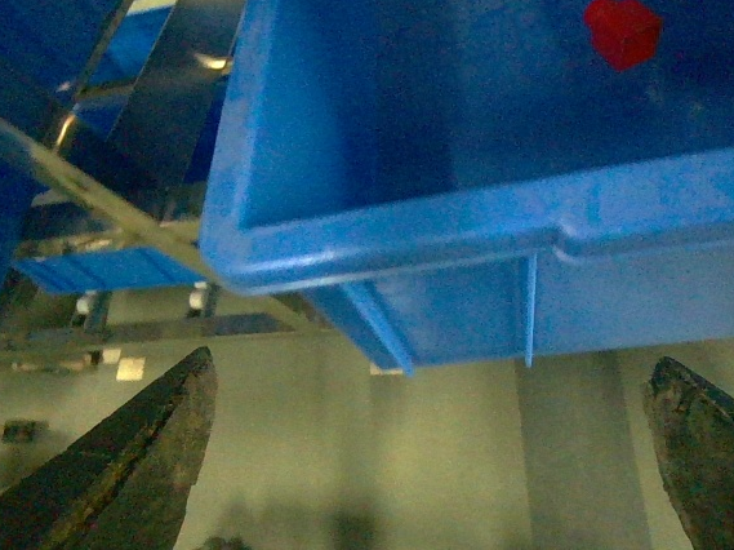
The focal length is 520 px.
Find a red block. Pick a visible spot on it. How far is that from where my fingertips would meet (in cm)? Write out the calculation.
Where the fingertips would meet: pixel (429, 368), depth ≈ 10.1 cm
Red block: pixel (623, 32), depth ≈ 37.5 cm
Ahead = object depth − fingertip depth = 37.5 − 10.1 = 27.4 cm
Right of the fingertips ≈ 16.6 cm
Down from the fingertips ≈ -18.2 cm
Straight-line distance = √(ahead² + right² + down²) = √(27.4² + 16.6² + (-18.2)²) = 36.8 cm
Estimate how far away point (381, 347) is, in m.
0.270
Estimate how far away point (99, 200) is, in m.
0.390
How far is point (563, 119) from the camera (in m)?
0.388
